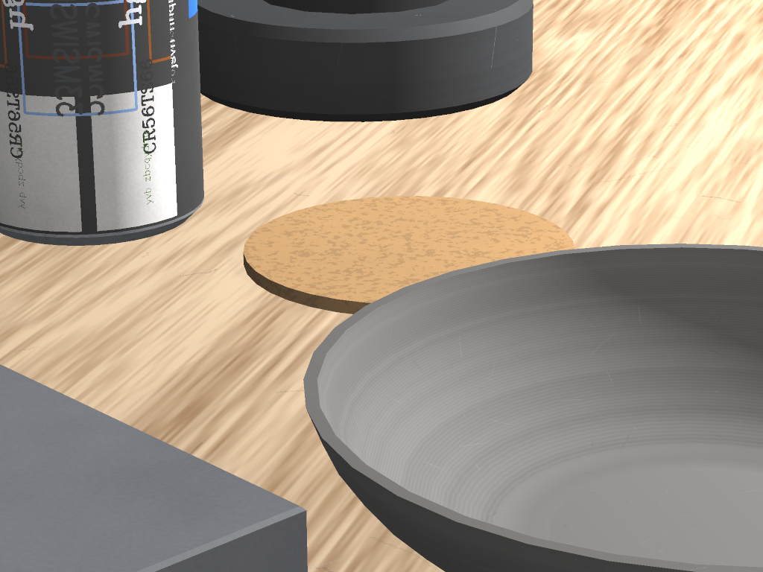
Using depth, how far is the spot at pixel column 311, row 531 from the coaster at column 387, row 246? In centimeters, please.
18.7 centimetres or so.

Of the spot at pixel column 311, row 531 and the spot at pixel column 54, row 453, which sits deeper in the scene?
The spot at pixel column 311, row 531 is deeper.

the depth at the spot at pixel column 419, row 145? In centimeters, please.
The depth is 79.8 centimetres.

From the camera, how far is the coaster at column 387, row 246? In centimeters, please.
Approximately 68.2 centimetres.

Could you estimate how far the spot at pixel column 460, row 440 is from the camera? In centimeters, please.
Approximately 52.4 centimetres.

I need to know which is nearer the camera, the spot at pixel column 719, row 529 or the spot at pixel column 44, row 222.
the spot at pixel column 719, row 529

